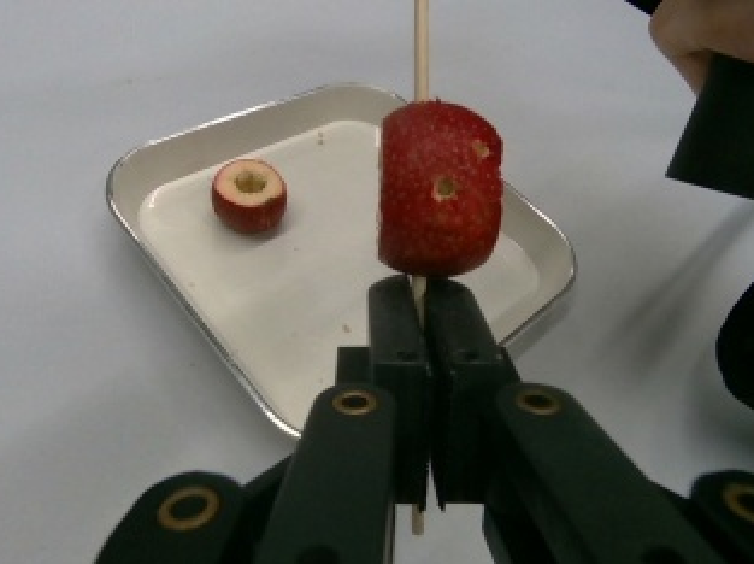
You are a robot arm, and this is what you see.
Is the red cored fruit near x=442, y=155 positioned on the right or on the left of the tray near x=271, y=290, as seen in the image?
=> Right
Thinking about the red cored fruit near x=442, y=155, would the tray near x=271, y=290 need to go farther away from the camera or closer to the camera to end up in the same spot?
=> Closer
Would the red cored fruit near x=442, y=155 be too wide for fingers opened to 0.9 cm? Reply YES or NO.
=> YES
